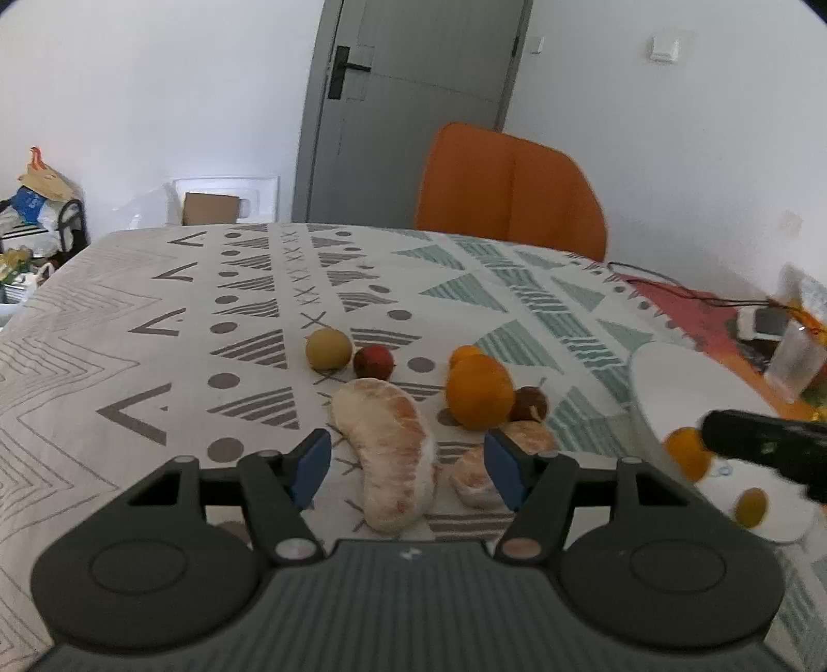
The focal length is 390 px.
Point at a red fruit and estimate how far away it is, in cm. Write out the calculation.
Location: (373, 362)
Opposite edges: (353, 359), (395, 364)
Span in pixels = sqrt((395 - 353)^2 + (364 - 359)^2) = 42 px
True span: about 2.5 cm
Distance = focal length * true span / span in pixels = 390 * 2.5 / 42 = 23.2 cm
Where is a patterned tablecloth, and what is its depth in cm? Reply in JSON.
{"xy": [155, 336], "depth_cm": 22.0}
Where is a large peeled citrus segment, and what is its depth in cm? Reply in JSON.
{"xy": [388, 450], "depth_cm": 17.5}
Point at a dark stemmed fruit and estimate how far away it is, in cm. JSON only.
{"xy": [530, 405], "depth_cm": 21.5}
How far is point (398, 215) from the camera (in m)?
1.680
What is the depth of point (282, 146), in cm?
136.3
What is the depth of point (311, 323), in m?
0.259
